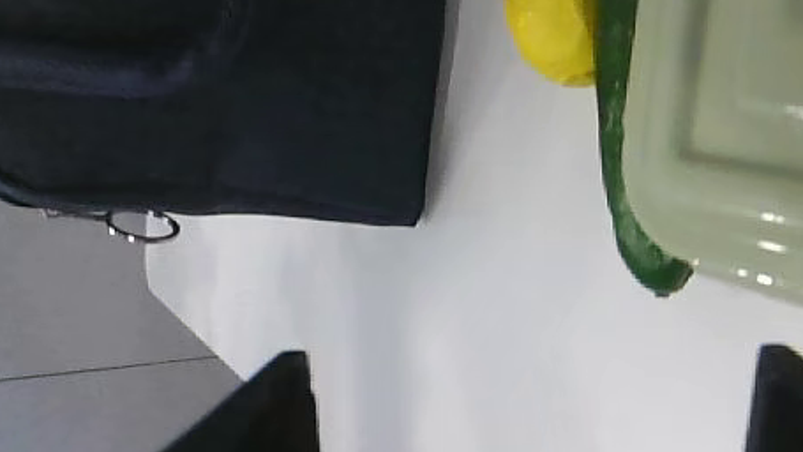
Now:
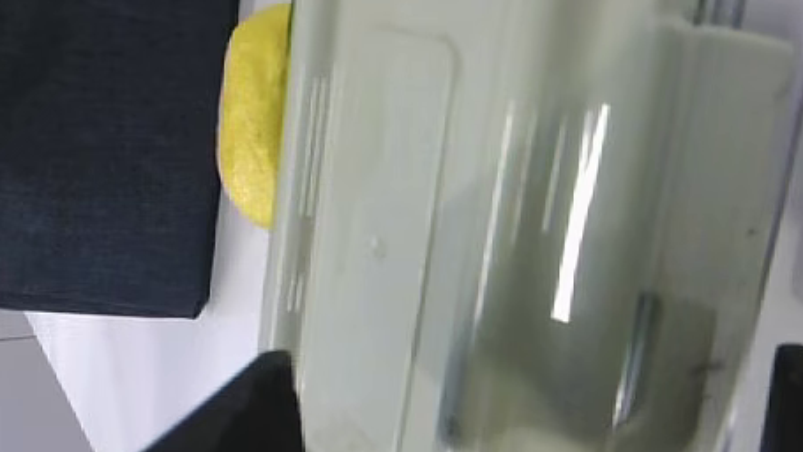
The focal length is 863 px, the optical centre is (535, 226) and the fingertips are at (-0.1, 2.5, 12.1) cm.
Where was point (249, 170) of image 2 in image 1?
[546, 7]
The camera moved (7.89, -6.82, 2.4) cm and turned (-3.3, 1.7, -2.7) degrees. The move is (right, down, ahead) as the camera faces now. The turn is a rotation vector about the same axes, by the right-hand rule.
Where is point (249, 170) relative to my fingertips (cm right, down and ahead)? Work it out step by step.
In image 1: (546, 7)
Lens distortion: small
Corrected for the turn = (546, 7) rotated by (3.3, -1.7, 2.7) degrees = (532, -47)
Disparity in x = 532 − 249 = 283 px
Pixels from centre = 532 − 535 = -3 px
Depth = (focal length × move right − pixels from centre × move ahead) / disparity = (863 × 7.89 − (-3) × 2.4) / 283 = (6809.07 − (-7.2)) / 283 = 6816.27 / 283 = 24.1 cm
Right of the camera = (x − centre x) × depth / focal length = (249 − 535) × 24.1 / 863 = -8.0 cm
Down from the camera = (y − centre y) × depth / focal length = (170 − 226) × 24.1 / 863 = -1.6 cm
Offset = (right, down, depth) − fingertips = (-8.0, -1.6, 24.1) − (-0.1, 2.5, 12.1) = (-7.9, -4.1, 12.0) cm
Between the fingers? no
